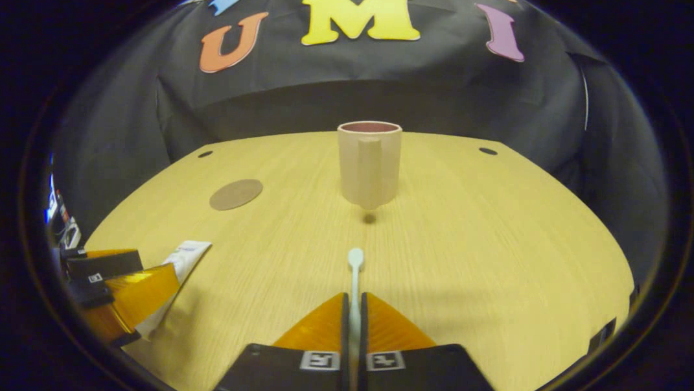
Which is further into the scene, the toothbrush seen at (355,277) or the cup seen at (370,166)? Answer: cup
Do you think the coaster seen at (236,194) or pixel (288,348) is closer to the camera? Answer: pixel (288,348)
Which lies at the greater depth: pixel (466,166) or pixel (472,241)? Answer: pixel (466,166)
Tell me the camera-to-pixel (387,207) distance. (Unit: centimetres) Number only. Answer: 25.9
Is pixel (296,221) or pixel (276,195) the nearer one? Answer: pixel (296,221)
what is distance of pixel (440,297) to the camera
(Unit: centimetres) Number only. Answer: 14.1
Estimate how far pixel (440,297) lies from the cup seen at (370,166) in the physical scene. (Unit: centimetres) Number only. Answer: 15.0
